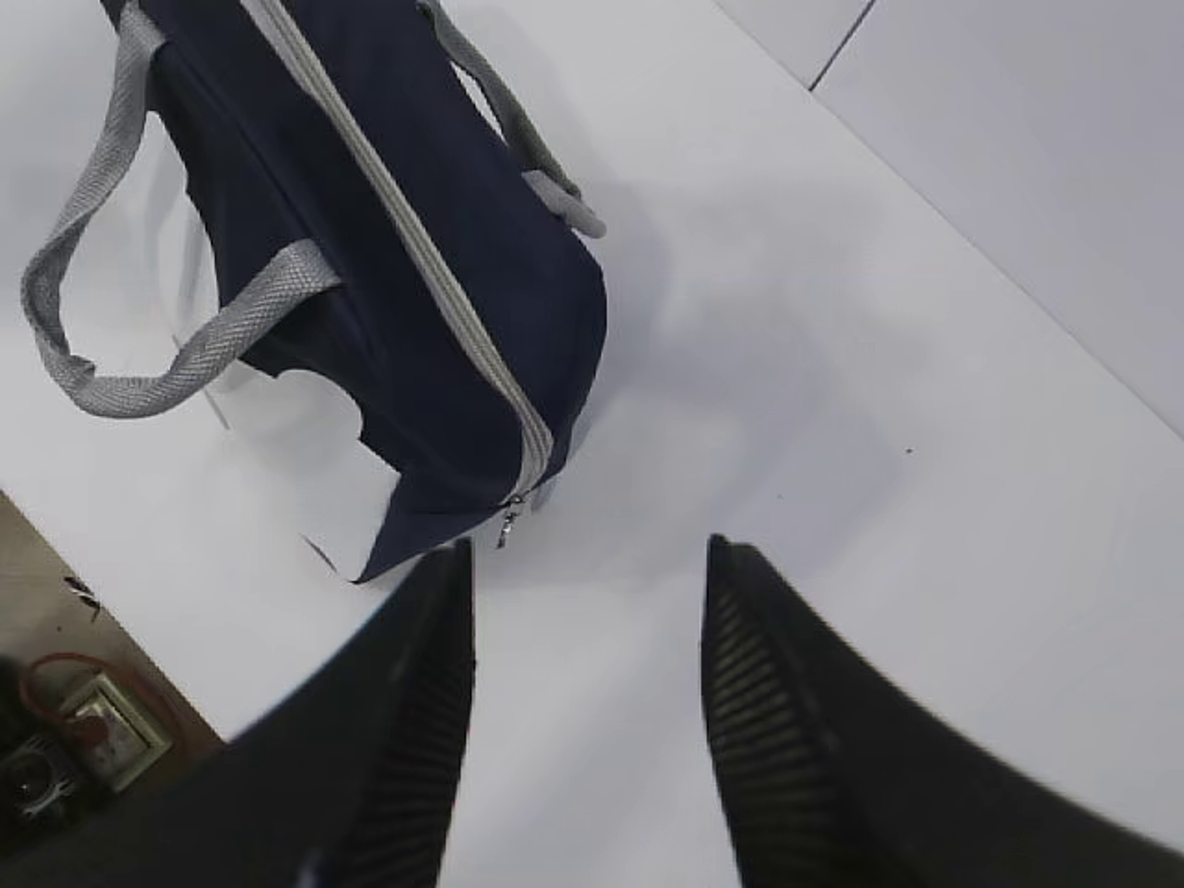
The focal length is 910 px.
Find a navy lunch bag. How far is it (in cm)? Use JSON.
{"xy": [398, 259], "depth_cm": 33.4}
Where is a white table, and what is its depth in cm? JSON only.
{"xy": [870, 370], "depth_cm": 61.7}
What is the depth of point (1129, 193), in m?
0.585
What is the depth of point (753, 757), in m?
0.096
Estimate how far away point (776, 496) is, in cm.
56.1
